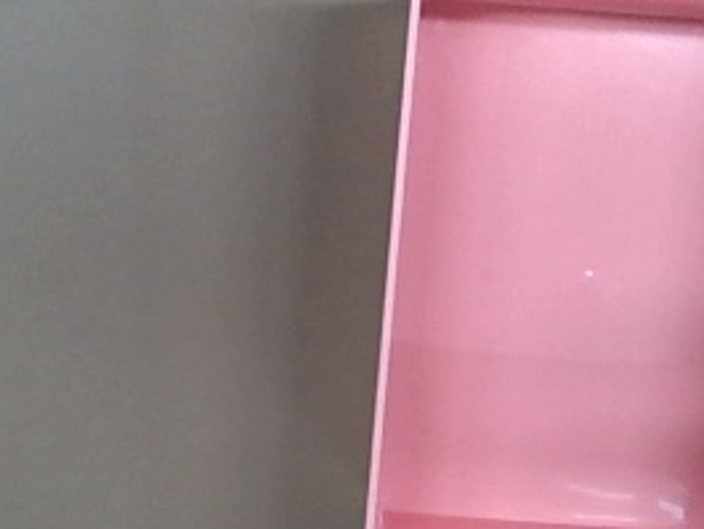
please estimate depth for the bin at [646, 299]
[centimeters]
60.6

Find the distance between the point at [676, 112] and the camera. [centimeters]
58.9

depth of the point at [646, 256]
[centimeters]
60.2

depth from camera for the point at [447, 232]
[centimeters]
59.6

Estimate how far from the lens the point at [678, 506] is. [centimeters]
62.9

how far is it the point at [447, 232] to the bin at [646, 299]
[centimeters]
12.3

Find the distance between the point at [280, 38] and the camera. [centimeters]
57.2

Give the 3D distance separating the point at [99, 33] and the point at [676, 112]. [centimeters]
32.7

